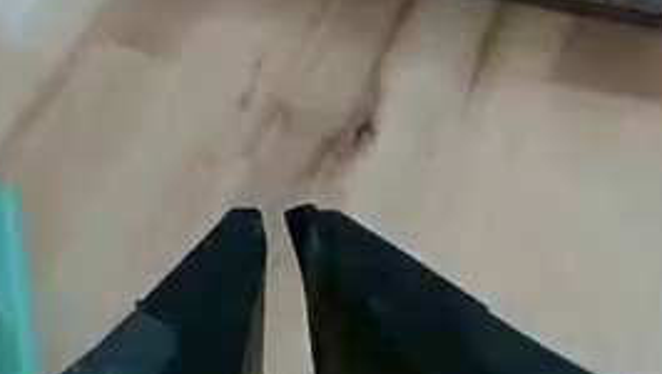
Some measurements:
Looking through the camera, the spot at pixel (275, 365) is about 244 mm away.
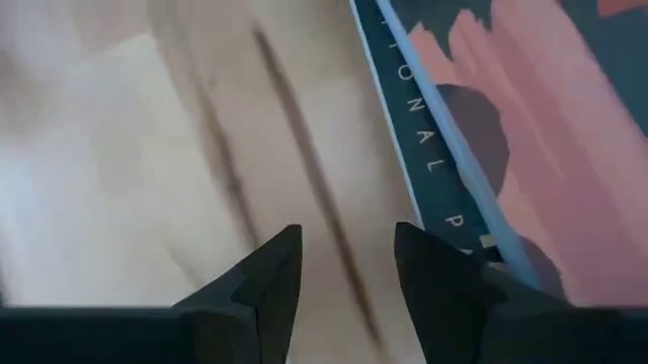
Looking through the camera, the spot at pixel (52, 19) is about 147 mm away.
